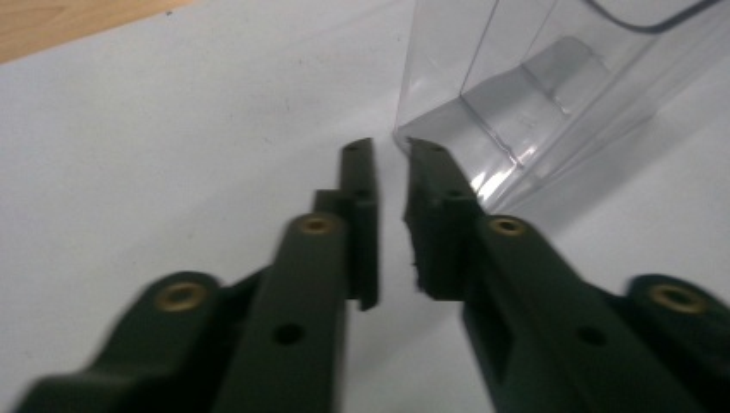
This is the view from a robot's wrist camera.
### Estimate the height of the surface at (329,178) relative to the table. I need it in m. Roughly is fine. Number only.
0.00

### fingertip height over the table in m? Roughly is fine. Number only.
0.05

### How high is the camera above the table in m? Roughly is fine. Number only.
0.15

